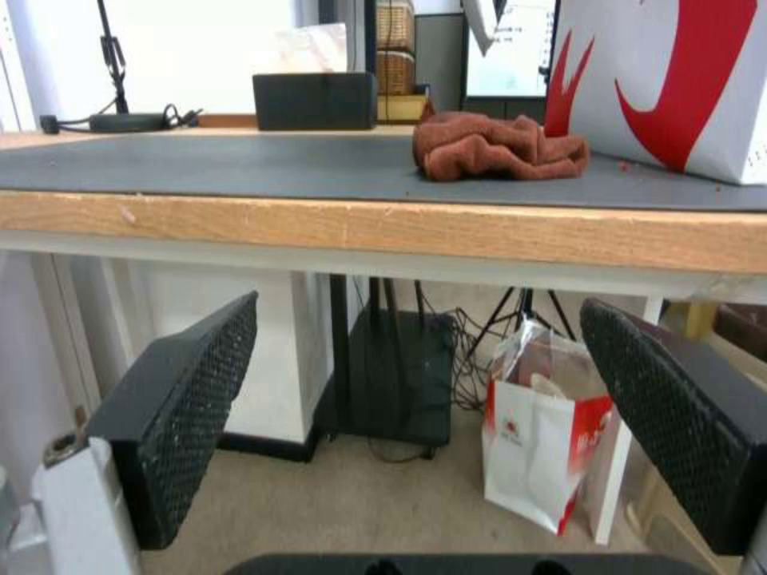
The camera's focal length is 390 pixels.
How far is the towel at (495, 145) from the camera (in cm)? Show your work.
Real size: about 13.1 cm
Edge pixels: (413, 147), (586, 144)
Apparent size = sqrt((586 - 413)^2 + (147 - 144)^2) = 173 px
Distance from the camera = focal length * real size / apparent size = 390 * 13.1 / 173 = 29.5 cm
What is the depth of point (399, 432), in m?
1.152
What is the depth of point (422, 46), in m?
2.516
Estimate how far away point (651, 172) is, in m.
0.312
